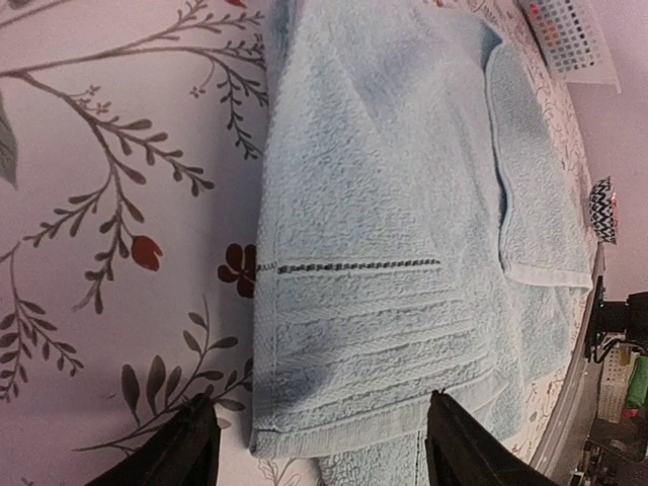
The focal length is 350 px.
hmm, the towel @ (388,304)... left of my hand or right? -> right
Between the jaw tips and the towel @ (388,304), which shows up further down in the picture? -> the jaw tips
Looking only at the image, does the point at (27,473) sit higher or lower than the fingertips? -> lower
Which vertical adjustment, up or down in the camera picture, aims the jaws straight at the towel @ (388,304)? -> up
